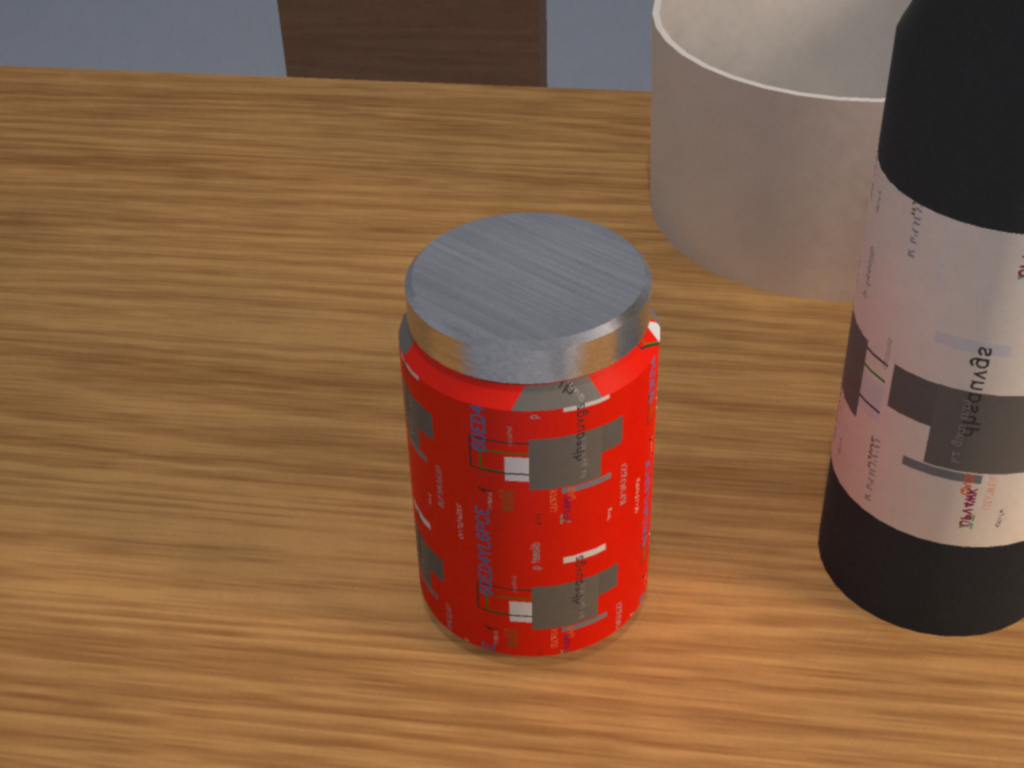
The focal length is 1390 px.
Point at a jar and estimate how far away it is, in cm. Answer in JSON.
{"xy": [531, 429], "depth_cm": 38.1}
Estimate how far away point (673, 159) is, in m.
0.613
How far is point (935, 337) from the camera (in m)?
0.385
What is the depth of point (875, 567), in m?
0.444
